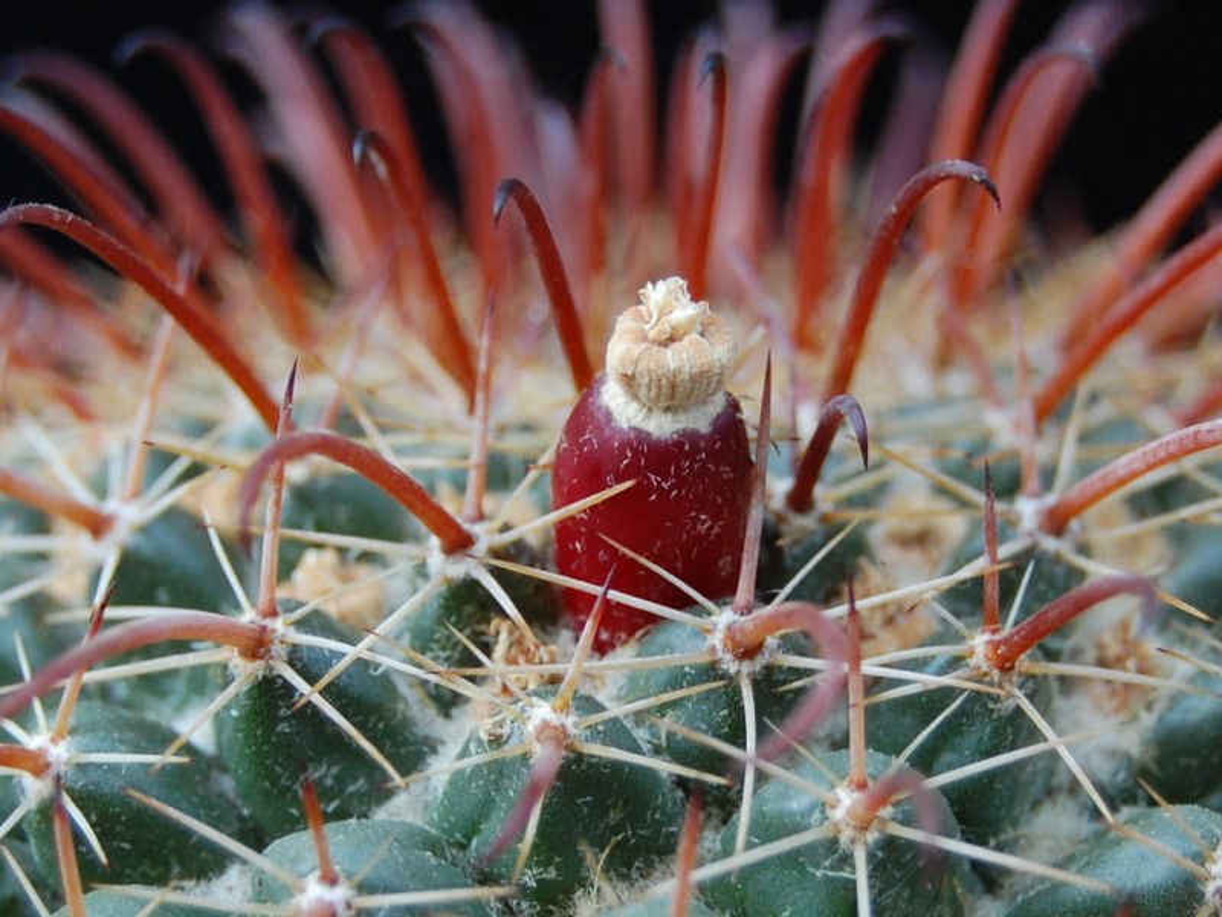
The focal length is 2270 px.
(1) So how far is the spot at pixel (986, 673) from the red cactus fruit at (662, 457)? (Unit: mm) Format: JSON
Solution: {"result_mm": 17}
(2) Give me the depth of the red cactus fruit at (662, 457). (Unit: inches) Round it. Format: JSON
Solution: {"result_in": 4}
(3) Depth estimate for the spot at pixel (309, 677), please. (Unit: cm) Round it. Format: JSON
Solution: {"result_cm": 10}
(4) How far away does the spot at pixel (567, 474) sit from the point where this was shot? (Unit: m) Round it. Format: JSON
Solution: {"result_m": 0.10}
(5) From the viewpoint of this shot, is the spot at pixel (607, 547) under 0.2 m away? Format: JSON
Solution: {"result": true}
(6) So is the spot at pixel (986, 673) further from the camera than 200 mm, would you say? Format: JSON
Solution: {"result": false}
